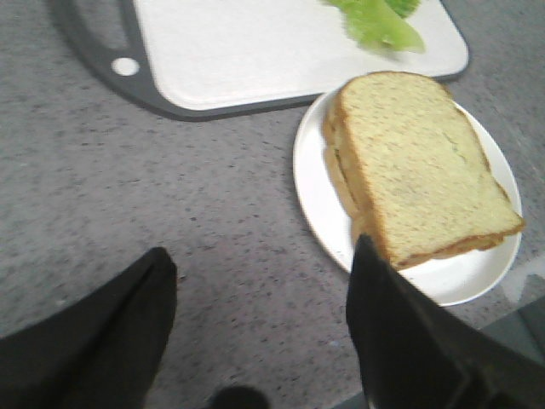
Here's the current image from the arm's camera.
Which of the spot at 442,272 and the spot at 346,348 is at the front, depth-wise? Answer in a sentence.
Answer: Between the spot at 442,272 and the spot at 346,348, the one that comes first in depth is the spot at 346,348.
Which of the spot at 7,175 and the spot at 145,301 is at the front, depth-wise? Answer in a sentence.
Answer: Between the spot at 7,175 and the spot at 145,301, the one that comes first in depth is the spot at 145,301.
Which of the spot at 69,48 and the spot at 498,371 is at the front, depth-wise? Answer in a sentence.
Answer: Between the spot at 69,48 and the spot at 498,371, the one that comes first in depth is the spot at 498,371.
What's the distance from my viewpoint to the spot at 206,203? Answer in a sentence.
Answer: The estimated depth of the spot at 206,203 from the camera is 27.7 cm.
